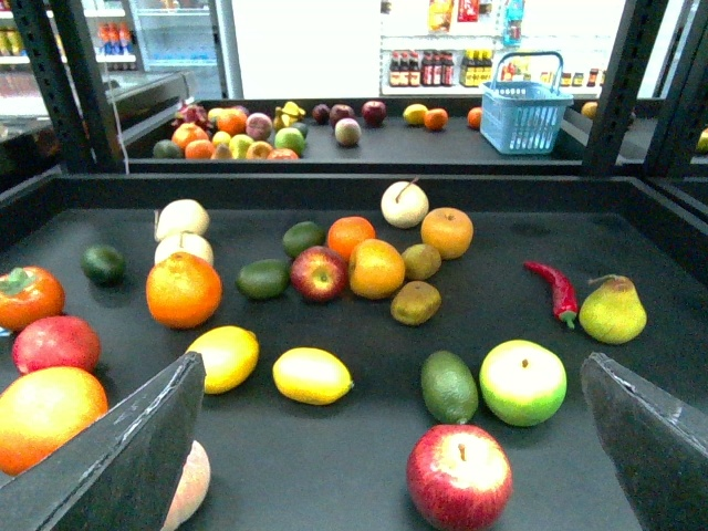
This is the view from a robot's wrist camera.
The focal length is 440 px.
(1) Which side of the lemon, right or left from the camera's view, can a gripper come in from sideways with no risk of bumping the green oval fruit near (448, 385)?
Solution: left
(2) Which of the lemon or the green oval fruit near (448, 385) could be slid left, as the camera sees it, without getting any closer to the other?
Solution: the lemon
